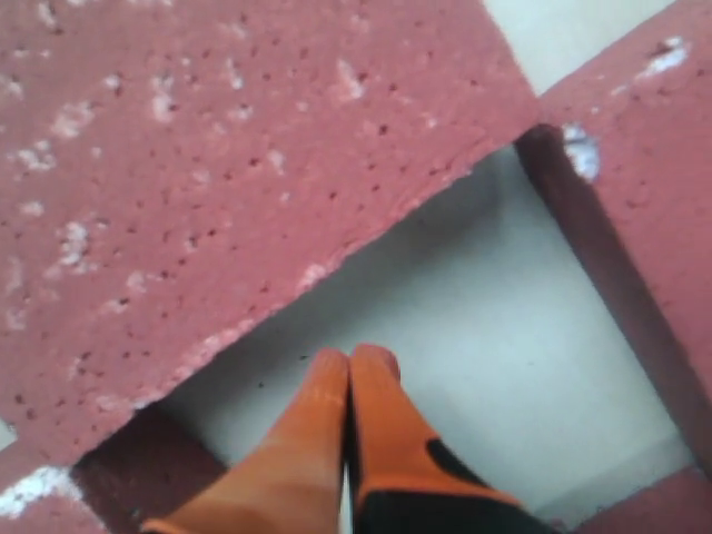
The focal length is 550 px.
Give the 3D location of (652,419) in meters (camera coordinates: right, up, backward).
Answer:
(0.089, -0.053, -0.165)

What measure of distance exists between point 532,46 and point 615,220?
5.8 centimetres

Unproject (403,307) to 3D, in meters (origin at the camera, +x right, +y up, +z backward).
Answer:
(0.014, -0.018, -0.154)

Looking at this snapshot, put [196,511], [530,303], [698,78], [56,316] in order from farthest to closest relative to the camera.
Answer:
[530,303]
[56,316]
[698,78]
[196,511]

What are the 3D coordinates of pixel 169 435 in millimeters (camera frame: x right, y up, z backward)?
(-53, -55, -159)

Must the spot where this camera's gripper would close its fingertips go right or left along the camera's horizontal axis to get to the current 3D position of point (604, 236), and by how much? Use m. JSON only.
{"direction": "right", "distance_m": 0.050}

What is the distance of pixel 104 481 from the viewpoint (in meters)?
0.126

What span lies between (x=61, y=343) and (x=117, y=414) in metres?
0.019

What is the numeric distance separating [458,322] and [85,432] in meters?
0.097

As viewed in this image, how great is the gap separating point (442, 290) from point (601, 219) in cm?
5.6

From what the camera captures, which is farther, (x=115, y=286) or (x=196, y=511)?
(x=115, y=286)

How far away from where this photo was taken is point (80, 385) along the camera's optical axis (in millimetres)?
116

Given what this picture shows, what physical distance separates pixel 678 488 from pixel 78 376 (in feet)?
0.566

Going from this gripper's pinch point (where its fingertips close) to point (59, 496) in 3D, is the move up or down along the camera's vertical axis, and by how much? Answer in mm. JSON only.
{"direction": "down", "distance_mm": 22}

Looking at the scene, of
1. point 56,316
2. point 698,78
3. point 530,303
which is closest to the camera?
point 698,78

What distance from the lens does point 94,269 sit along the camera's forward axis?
11.0 centimetres

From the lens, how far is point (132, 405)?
116 millimetres

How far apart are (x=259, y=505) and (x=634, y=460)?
14.8 cm

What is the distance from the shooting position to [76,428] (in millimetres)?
118

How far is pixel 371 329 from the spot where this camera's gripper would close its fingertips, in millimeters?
37

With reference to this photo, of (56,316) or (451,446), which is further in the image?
(451,446)

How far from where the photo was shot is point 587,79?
0.117 m

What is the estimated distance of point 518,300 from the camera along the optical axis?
0.507 feet

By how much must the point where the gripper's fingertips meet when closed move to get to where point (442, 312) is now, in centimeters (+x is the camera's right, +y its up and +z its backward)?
(2.5, 1.3, -3.5)

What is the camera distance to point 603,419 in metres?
0.165

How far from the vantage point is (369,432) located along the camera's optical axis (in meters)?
0.083

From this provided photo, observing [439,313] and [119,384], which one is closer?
[119,384]
